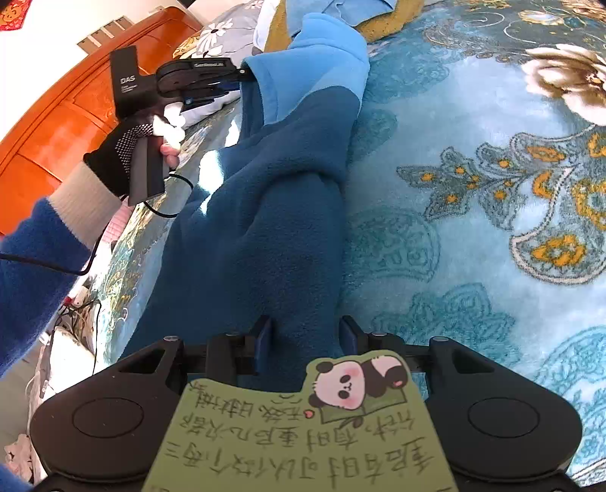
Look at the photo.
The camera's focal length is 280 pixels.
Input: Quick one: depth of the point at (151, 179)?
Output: 232 mm
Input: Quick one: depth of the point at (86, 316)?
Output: 518 mm
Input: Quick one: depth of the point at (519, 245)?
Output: 122 mm
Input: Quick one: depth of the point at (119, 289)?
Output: 469 mm
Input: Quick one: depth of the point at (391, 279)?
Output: 164 mm
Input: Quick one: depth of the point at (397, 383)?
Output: 56 mm
